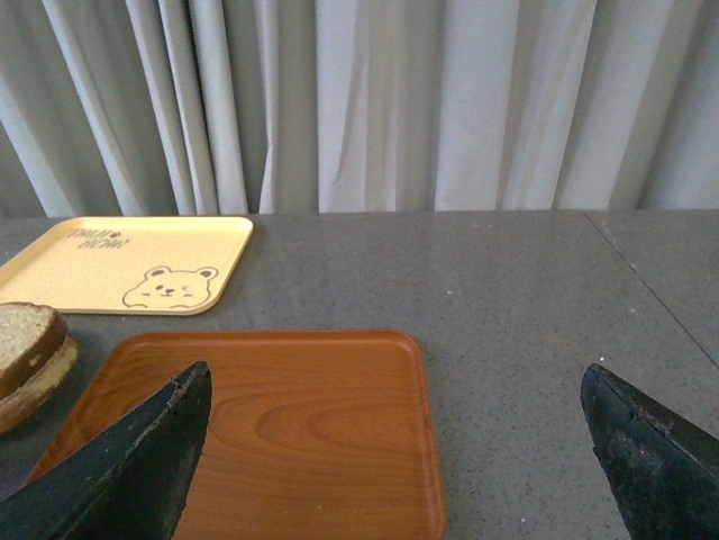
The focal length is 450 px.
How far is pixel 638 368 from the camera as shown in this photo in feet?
1.40

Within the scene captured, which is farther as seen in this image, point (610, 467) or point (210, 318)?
point (210, 318)

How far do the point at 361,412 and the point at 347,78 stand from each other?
1.359 feet

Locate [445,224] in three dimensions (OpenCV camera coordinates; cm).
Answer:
(13.0, -7.7, 68.2)

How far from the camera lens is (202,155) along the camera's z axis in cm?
66.2

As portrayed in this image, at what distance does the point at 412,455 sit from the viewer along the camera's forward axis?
35.2 centimetres

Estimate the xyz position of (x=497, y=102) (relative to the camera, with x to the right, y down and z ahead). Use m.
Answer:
(0.180, -0.227, 0.587)

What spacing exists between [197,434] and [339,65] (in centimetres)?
56.2

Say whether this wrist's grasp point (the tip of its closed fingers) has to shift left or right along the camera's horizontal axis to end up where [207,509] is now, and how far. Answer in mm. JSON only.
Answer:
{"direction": "left", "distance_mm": 118}

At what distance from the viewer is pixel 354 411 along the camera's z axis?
15.29 inches

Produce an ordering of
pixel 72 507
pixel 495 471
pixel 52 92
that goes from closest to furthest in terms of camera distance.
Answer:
pixel 72 507, pixel 495 471, pixel 52 92

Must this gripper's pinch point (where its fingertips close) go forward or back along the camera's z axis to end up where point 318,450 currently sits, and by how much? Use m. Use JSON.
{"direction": "forward", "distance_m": 0.256}

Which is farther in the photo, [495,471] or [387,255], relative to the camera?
[387,255]

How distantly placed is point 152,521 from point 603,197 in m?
0.74

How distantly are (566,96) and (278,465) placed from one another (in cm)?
55.7

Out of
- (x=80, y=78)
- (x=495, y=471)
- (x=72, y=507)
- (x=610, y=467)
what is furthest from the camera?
(x=80, y=78)

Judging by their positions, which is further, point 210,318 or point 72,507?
point 210,318

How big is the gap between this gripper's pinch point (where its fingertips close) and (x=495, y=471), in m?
0.29

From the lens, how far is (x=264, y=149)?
26.29 inches

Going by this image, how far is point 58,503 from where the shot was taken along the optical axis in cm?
6.0

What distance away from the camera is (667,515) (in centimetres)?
7.5

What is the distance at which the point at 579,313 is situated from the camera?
499 mm

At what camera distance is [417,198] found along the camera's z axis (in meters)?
0.71

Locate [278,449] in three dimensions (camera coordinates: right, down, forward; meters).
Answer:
(-0.066, 0.140, 0.358)

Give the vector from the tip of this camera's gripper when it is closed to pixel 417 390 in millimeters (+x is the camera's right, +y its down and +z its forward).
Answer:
(44, 82, 305)

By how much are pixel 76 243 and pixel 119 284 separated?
14.9 cm

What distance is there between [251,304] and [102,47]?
1.349 feet
